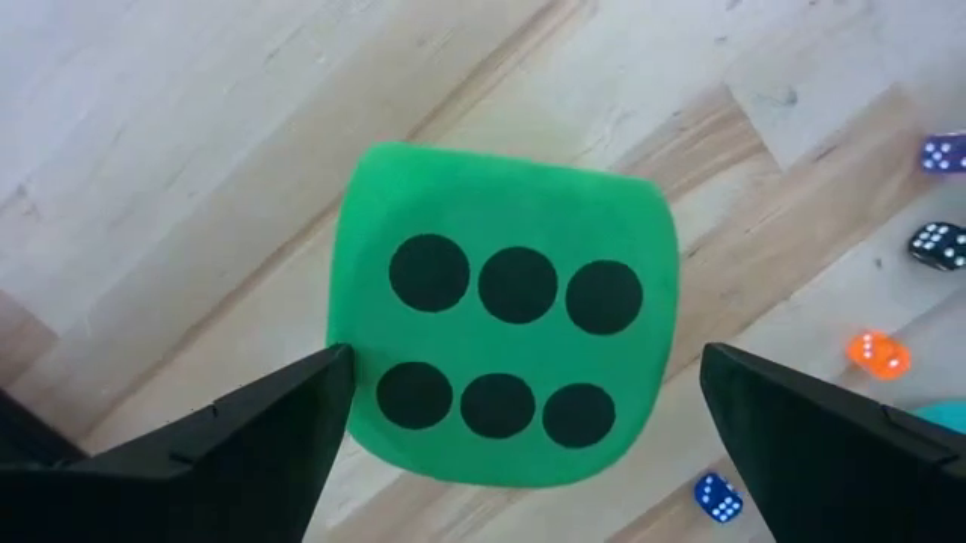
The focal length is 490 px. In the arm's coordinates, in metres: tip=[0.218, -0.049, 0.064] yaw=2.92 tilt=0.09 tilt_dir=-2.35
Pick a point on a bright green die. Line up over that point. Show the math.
Bright green die: at (506, 319)
Where the gripper would land: (532, 360)
Error right in the image ≈ -0.007 m
Error up in the image ≈ 0.011 m
Image right, in the arm's axes = (cos(yaw), sin(yaw)) = (cos(2.92), sin(2.92)) = (-0.976, 0.220)
Image up, in the arm's axes = (-sin(yaw), cos(yaw)) = (-0.220, -0.976)
Move = error right · image right + error up · image up = -0.007 · (-0.976, 0.220) + 0.011 · (-0.220, -0.976) = (0.004, -0.012) m
Goal = tip + move = (0.218, -0.049) + (0.004, -0.012) = (0.222, -0.061) m
Distance to move = √(0.004² + (-0.012)²) = 0.013 m
Already lined up (within 0.02 m)? 0.013 < 0.02, so yes
